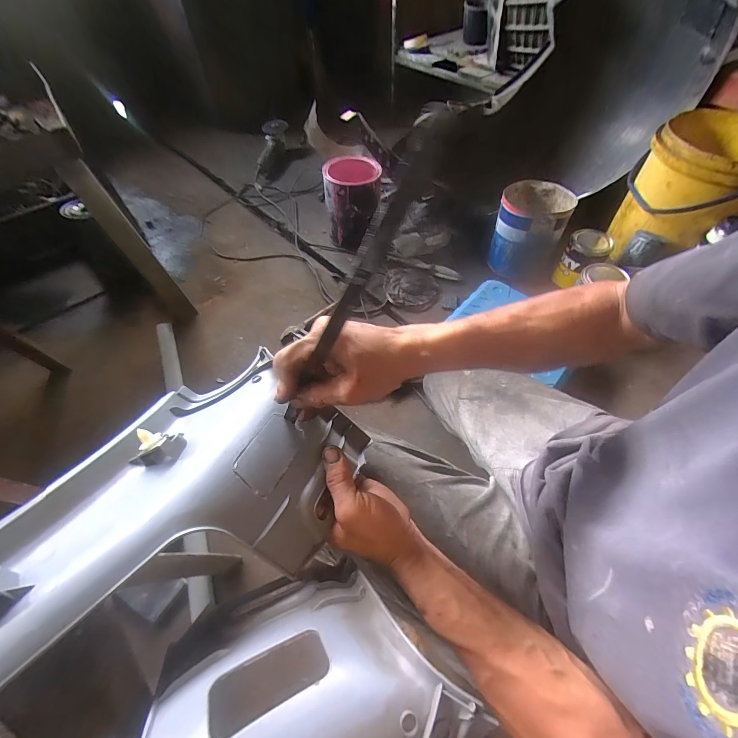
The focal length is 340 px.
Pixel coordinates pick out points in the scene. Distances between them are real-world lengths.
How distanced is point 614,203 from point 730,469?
3.291 ft

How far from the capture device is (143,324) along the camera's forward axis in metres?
0.86

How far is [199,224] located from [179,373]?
58.6 cm

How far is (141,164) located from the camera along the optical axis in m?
1.17

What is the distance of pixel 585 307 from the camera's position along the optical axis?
307mm

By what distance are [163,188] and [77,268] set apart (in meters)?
0.43

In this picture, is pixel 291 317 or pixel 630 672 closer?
pixel 630 672

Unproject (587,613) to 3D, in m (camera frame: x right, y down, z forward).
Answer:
(0.163, 0.182, 0.255)

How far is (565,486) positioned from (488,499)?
0.08m

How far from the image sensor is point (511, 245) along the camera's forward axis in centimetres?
86.4

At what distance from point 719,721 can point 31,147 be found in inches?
40.75

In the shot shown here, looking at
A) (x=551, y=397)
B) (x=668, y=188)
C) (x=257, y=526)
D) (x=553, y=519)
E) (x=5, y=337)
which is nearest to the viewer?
(x=257, y=526)

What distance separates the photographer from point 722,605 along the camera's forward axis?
0.16 metres

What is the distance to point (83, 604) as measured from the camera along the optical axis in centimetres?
20.2

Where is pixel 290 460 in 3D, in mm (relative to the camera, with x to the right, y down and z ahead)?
(-67, 78, 291)

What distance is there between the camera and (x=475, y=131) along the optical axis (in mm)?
1064

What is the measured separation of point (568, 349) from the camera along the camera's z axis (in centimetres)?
32.6

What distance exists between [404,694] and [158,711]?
14.1cm

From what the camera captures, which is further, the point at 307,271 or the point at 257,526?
the point at 307,271

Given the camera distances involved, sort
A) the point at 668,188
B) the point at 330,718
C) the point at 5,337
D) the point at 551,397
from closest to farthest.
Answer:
the point at 330,718, the point at 551,397, the point at 5,337, the point at 668,188

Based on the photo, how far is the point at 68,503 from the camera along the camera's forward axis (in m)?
0.25

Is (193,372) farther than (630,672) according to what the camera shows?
Yes

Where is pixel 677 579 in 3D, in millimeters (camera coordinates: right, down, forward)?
(167, 114, 185)
